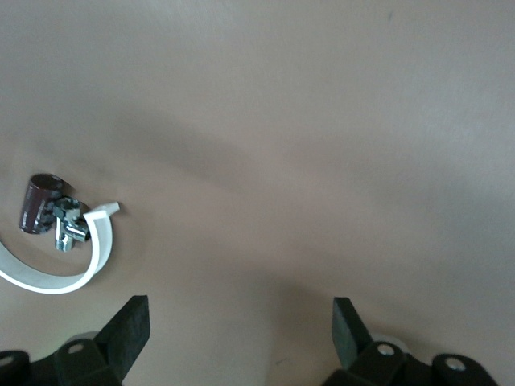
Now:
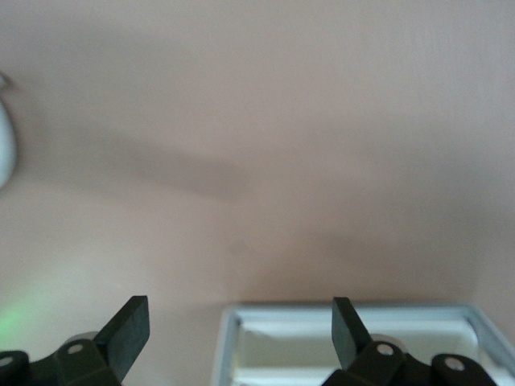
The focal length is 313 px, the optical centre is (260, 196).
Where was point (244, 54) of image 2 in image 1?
[324, 229]
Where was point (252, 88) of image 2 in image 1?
[325, 252]
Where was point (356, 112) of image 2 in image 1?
[405, 283]
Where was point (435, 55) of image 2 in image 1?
[478, 254]
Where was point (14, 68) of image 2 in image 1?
[135, 206]
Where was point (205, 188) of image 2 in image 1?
[267, 314]
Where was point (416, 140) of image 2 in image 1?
[452, 310]
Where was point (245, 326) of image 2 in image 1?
out of view
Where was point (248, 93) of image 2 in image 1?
[321, 255]
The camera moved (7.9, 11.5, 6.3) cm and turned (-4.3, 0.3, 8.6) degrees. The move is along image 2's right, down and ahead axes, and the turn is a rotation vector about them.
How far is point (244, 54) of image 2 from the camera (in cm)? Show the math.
Same point in image 1: (324, 229)
Lens distortion: small
Without the rotation = (324, 229) rotated by (4.3, -0.3, -8.6) degrees = (324, 196)
Parallax in y = 196 - 54 = 142 px
Pixels from centre = 196 - 196 = 0 px
Depth = (focal length · move down - pixels from centre · move ahead) / parallax = (313 · 11.5 - 0 · 6.3) / 142 = (3599.5 - 0) / 142 = 3599.5 / 142 = 25.3 cm
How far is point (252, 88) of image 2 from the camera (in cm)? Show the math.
Same point in image 1: (325, 252)
Lens distortion: small
Without the rotation = (325, 252) rotated by (4.3, -0.3, -8.6) degrees = (329, 218)
Parallax in y = 218 - 88 = 130 px
Pixels from centre = 218 - 196 = 22 px
Depth = (focal length · move down - pixels from centre · move ahead) / parallax = (313 · 11.5 - 22 · 6.3) / 130 = (3599.5 - 138.6) / 130 = 3460.9 / 130 = 26.6 cm
